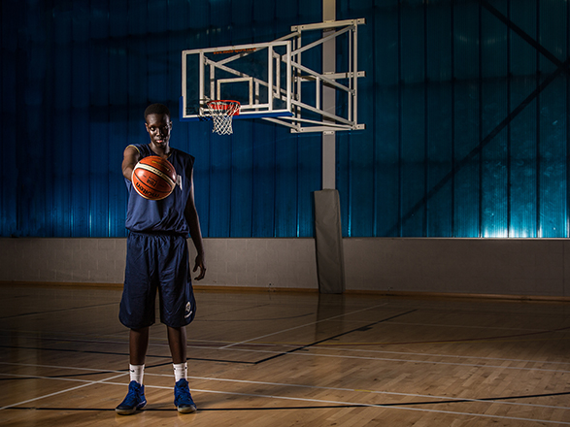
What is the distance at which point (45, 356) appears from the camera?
20.1 feet

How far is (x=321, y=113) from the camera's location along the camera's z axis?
11.7 meters

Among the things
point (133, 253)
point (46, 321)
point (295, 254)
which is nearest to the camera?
point (133, 253)

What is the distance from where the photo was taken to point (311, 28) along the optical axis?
12.9 meters

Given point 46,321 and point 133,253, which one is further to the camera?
point 46,321

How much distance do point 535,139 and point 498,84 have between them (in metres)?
1.24

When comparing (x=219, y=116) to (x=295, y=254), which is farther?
(x=295, y=254)

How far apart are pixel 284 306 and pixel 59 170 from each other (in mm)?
7720

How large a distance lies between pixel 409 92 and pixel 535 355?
7.90m

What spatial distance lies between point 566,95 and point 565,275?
324cm

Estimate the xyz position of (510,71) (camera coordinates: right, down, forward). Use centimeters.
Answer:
(421, -266, 1271)

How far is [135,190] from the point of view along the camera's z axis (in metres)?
4.02

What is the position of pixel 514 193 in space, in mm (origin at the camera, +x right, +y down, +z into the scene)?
(4215, -366, 12521)

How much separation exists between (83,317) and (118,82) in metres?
7.76

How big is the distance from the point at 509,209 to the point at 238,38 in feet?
21.8

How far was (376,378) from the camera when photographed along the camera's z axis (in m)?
5.16

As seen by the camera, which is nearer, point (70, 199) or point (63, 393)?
point (63, 393)

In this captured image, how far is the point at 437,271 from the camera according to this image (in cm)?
1273

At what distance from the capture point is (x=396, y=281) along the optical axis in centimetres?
1301

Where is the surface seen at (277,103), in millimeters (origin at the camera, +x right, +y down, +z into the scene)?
(-120, -1695, 10421)

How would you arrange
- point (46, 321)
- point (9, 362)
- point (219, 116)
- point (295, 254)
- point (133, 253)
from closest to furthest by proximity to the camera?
point (133, 253), point (9, 362), point (46, 321), point (219, 116), point (295, 254)

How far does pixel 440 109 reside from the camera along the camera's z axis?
1308 cm

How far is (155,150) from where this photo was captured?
4.21m
